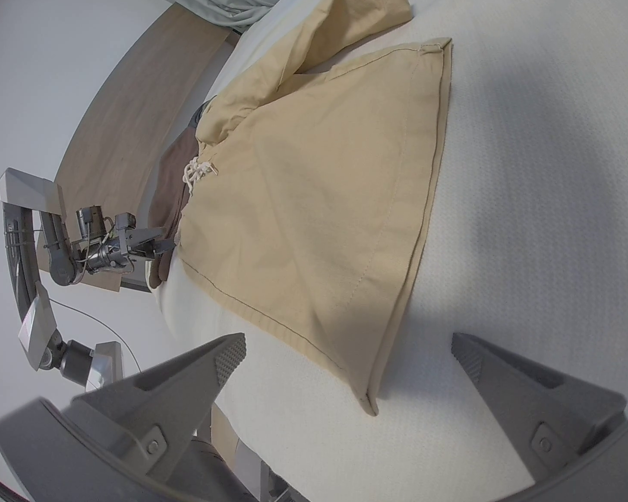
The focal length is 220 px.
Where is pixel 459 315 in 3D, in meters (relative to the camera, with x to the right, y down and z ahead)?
(0.059, 0.028, 0.079)

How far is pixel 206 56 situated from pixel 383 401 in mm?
1447

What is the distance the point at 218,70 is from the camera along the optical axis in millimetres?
922

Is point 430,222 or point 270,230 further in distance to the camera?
point 270,230

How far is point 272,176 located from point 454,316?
166mm

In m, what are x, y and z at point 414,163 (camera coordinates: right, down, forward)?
(0.053, -0.047, 0.106)

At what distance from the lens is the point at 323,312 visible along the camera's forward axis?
11.8 cm

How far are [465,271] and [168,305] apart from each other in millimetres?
534

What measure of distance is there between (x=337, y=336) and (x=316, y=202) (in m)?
0.09

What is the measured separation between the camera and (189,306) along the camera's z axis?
1.084 feet

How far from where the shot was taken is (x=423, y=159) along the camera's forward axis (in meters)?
0.10

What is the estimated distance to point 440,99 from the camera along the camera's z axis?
0.10 m

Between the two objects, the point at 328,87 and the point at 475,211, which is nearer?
the point at 475,211

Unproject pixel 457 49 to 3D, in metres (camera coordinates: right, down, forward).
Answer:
(0.088, -0.128, 0.090)

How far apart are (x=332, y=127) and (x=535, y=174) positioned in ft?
0.48

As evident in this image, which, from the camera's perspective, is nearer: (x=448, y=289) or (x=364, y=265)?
(x=448, y=289)

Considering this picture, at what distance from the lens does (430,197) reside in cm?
9.7

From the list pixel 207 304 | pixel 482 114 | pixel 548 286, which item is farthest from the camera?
pixel 207 304

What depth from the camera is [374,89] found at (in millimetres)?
137

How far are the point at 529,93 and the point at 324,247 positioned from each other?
14.0 cm

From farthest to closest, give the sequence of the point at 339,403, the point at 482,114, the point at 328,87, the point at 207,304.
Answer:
the point at 207,304, the point at 328,87, the point at 339,403, the point at 482,114

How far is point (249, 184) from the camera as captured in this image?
0.799ft

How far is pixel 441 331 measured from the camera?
0.275 feet
